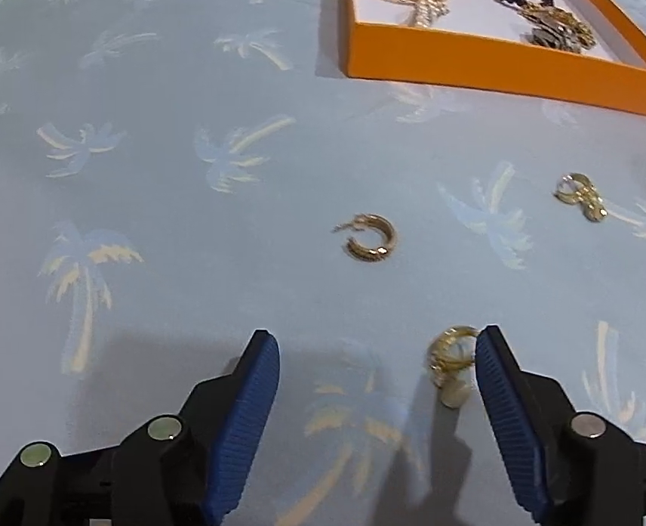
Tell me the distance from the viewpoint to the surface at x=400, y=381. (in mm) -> 134 mm.
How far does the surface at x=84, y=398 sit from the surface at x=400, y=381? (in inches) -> 3.8 in.
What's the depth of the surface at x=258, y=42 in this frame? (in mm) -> 243 mm.
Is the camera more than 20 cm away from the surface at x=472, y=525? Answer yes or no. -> No.
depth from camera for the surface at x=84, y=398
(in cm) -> 12.5 cm.
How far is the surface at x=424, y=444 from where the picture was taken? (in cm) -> 12.3 cm.
